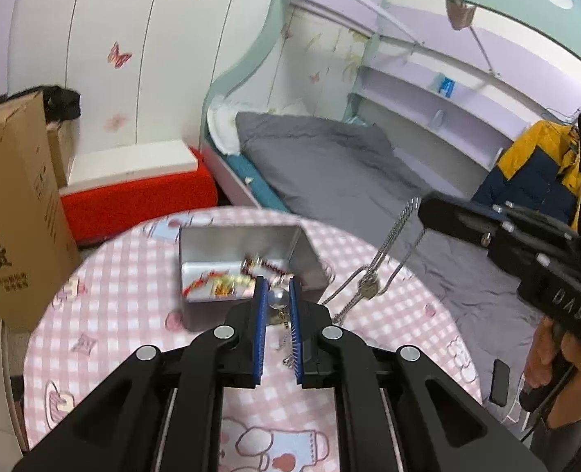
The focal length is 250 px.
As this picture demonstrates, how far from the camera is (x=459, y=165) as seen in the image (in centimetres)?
126.2

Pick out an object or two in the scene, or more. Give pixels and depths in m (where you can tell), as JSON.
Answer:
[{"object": "grey bed", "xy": [338, 165], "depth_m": 1.133}, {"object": "pink checked table", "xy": [120, 308], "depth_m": 0.219}, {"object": "chain", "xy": [366, 283]}, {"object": "red bench", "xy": [137, 206], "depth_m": 0.973}, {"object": "cardboard box", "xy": [2, 230]}, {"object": "dark phone", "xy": [499, 382]}]

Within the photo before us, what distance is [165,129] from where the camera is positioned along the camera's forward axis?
114.9 cm

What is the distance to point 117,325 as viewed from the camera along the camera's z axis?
0.204 m

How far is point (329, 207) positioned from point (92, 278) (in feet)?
2.485

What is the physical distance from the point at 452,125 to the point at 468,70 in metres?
0.412

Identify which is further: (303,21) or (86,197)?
(303,21)

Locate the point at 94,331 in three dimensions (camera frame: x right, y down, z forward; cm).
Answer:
(-19.8, 10.2, 18.8)

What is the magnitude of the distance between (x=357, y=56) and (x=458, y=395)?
201.9 cm

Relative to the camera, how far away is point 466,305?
66.2cm

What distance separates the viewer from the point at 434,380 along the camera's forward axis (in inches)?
2.14

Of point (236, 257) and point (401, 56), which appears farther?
point (401, 56)

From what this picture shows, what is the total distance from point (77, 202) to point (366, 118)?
6.361 ft

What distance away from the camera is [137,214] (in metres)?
0.998

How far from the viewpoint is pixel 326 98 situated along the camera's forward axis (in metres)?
1.607

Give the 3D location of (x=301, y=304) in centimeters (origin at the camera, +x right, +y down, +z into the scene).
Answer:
(0.4, 2.7, 9.8)

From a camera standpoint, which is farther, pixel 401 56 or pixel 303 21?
pixel 401 56

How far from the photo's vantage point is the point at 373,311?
315 mm
